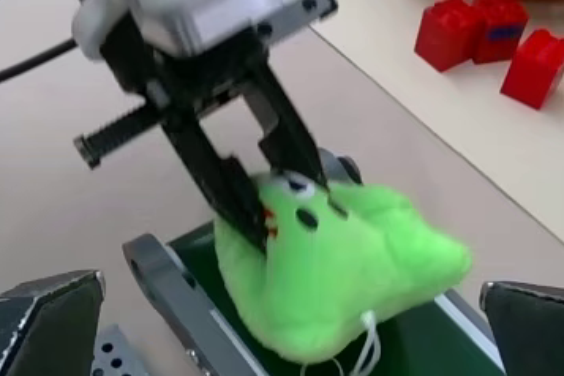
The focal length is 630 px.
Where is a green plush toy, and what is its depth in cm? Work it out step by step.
Pixel: (354, 258)
Endpoints: (236, 303), (408, 202)
Apparent size = sqrt((408 - 236)^2 + (303 - 202)^2) = 199 px
Real size ≈ 7.4 cm
Distance from the camera = focal length * real size / apparent size = 630 * 7.4 / 199 = 23.4 cm
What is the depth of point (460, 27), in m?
0.42
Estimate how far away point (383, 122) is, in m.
0.42
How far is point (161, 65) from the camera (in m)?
0.22
